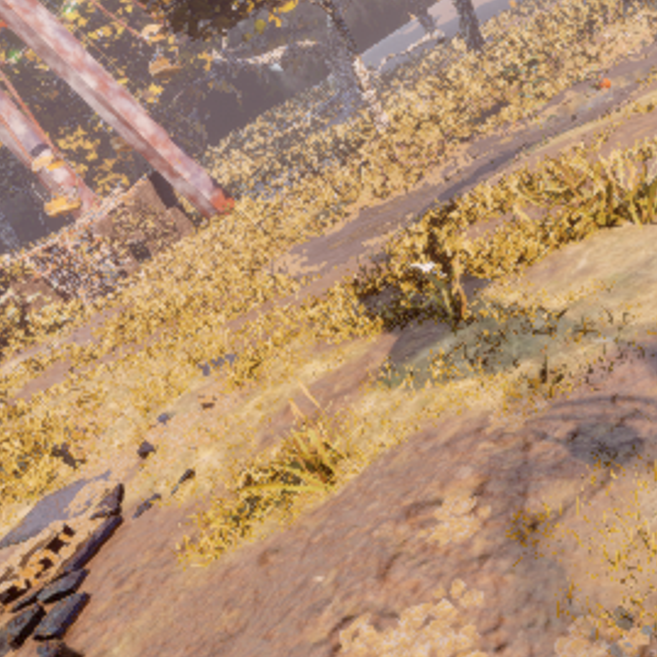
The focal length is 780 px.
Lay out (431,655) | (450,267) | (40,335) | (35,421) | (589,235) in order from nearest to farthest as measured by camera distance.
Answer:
(431,655), (589,235), (450,267), (35,421), (40,335)

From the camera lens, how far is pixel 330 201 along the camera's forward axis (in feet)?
93.0

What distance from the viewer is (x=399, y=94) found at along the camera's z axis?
5547cm

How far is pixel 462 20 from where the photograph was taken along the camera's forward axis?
148 ft

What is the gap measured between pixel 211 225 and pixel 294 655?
3160cm

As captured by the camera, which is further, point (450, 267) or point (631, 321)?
point (450, 267)

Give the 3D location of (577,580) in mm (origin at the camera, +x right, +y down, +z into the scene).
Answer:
(1705, 1687, 5627)

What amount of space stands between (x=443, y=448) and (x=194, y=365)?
8.49 m

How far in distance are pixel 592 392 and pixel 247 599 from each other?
12.9ft

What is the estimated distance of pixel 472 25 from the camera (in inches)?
1773

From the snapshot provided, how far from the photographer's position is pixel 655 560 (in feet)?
17.9

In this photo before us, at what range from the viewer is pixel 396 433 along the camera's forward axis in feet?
30.7

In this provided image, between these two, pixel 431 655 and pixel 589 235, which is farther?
pixel 589 235

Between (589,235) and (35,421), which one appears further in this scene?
(35,421)

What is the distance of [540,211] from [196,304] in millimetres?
10154

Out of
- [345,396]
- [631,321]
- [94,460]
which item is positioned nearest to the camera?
[631,321]

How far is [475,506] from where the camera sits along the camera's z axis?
6995mm

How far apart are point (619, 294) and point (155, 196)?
30.6 meters

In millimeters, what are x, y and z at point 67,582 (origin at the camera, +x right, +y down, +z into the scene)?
(-3234, 3065, 9971)

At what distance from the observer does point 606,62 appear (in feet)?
107

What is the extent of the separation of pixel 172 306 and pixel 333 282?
5670 millimetres

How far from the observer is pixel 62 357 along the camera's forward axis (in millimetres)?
23546

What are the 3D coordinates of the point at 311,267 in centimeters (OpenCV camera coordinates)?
(-50, -186, 2225)
